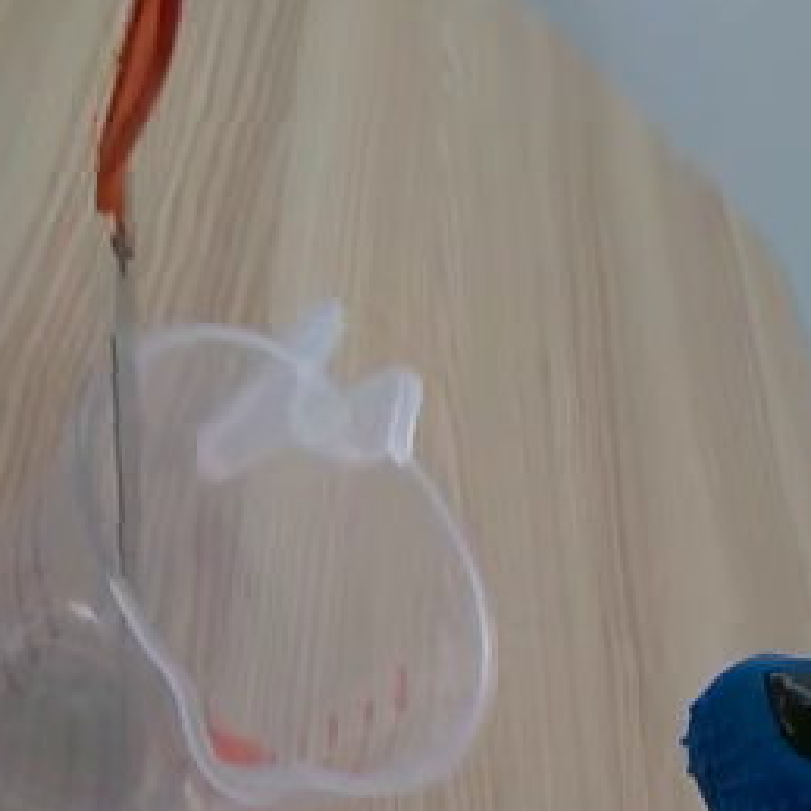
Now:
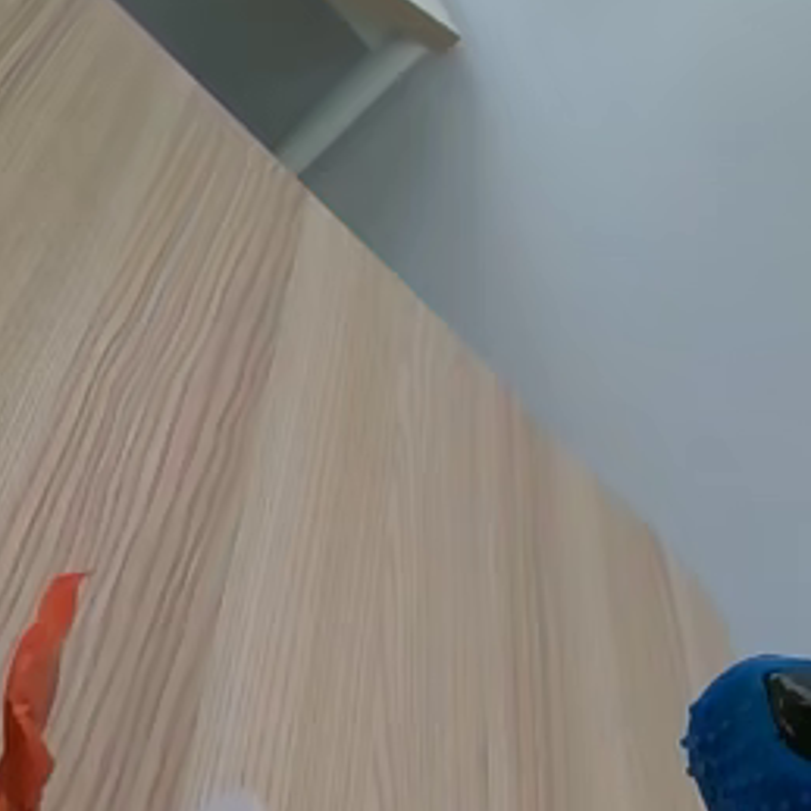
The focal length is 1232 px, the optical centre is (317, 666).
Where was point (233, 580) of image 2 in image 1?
[291, 190]
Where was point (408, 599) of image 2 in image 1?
[464, 220]
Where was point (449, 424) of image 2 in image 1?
[496, 55]
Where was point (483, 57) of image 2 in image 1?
out of view
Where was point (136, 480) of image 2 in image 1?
[187, 90]
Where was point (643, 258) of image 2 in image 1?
out of view
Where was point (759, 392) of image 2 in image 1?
out of view
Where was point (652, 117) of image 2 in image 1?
out of view
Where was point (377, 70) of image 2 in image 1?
out of view
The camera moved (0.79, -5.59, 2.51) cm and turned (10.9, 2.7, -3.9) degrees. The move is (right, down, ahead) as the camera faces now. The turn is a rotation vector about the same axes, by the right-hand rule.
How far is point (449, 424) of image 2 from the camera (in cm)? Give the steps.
Same point in image 1: (496, 55)
Lens distortion: too large to triangulate
Estimated depth ≈ 65.2 cm
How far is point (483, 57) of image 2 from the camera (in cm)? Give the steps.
Same point in image 1: out of view, so can't triangulate
Estimated depth ≈ 113.0 cm
